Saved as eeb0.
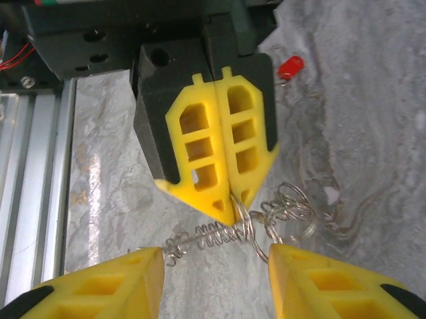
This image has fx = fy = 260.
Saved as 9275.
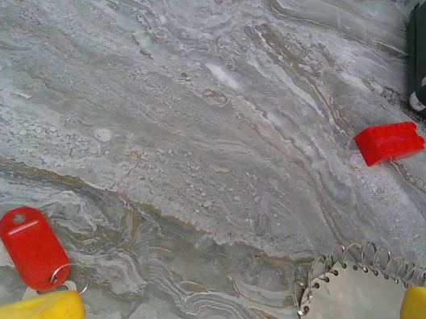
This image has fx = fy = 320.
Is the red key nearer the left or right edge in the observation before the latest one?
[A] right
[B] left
A
